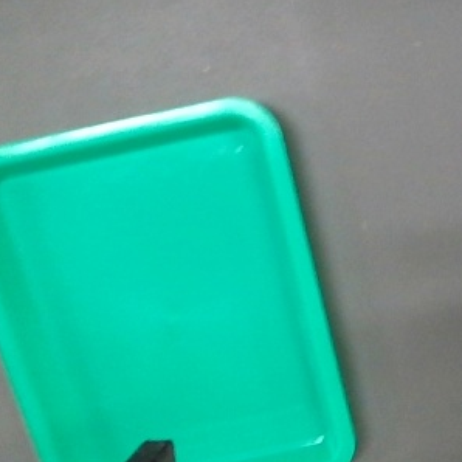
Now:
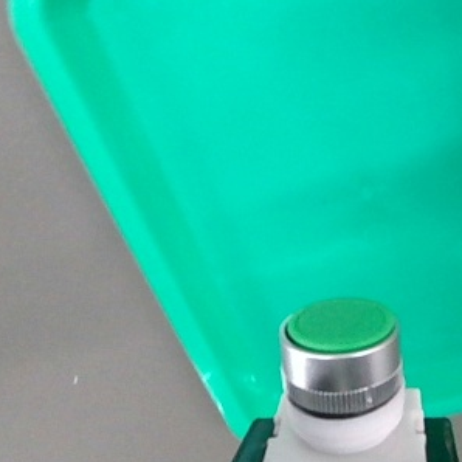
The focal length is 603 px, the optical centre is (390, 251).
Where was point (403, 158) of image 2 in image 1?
[196, 295]
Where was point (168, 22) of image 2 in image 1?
[45, 201]
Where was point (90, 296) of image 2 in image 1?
out of view
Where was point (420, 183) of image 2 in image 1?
[209, 313]
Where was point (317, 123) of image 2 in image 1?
[137, 268]
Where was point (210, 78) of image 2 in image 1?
[68, 235]
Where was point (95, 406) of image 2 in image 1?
out of view
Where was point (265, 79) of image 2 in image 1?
[104, 238]
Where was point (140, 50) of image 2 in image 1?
[25, 216]
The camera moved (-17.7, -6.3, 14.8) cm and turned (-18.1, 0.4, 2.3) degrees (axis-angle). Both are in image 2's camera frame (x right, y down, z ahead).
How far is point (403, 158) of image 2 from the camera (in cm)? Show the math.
Match in image 1: (196, 295)
Lens distortion: small
With the camera's turn undone = (196, 295) rotated by (18.1, -0.4, -2.3) degrees = (184, 110)
Shift in x = 184 - 403 = -219 px
Pixels from centre = 184 - 390 = -206 px
Depth = (focal length · move right - pixels from centre · move ahead) / shift = (603 · (-17.7) - (-206) · 14.8) / (-219) = (-10673.1 - (-3048.8)) / (-219) = -7624.3 / (-219) = 34.8 cm
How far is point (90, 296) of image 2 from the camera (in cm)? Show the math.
Match in image 1: out of view, so can't triangulate
Estimated depth ≈ 37.8 cm
